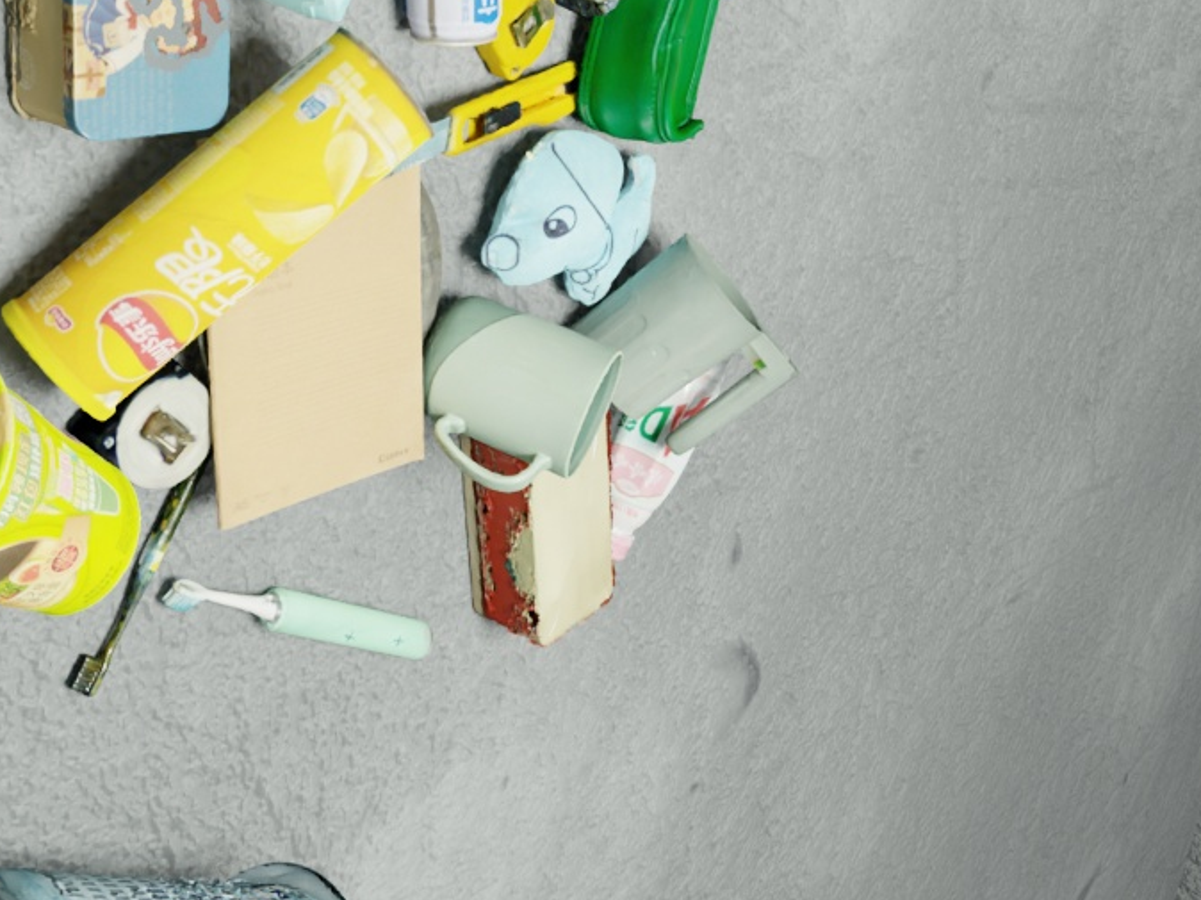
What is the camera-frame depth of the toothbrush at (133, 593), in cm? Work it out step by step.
Edge pixels: (207, 456), (83, 696)
Actual span parallel to the image plane ≈ 14.7 cm
Span in the image = sqrt((207 - 83)^2 + (696 - 456)^2) = 270 px
Focal length ≈ 1640 px
Depth = focal length * actual span / span in the image = 1640 * 14.7 / 270 = 89.3 cm
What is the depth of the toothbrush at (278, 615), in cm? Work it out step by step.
Edge pixels: (165, 586), (430, 643)
Actual span parallel to the image plane ≈ 16.4 cm
Span in the image = sqrt((430 - 165)^2 + (643 - 586)^2) = 271 px
Depth = focal length * actual span / span in the image = 1640 * 16.4 / 271 = 99.2 cm
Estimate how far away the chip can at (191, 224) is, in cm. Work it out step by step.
Edge pixels: (43, 374), (393, 73)
Actual span parallel to the image plane ≈ 22.0 cm
Span in the image = sqrt((393 - 43)^2 + (374 - 73)^2) = 462 px
Depth = focal length * actual span / span in the image = 1640 * 22.0 / 462 = 78.1 cm
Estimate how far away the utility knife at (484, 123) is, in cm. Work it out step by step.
Edge pixels: (394, 170), (575, 102)
Actual span parallel to the image plane ≈ 11.2 cm
Span in the image = sqrt((575 - 394)^2 + (170 - 102)^2) = 193 px
Depth = focal length * actual span / span in the image = 1640 * 11.2 / 193 = 95.2 cm
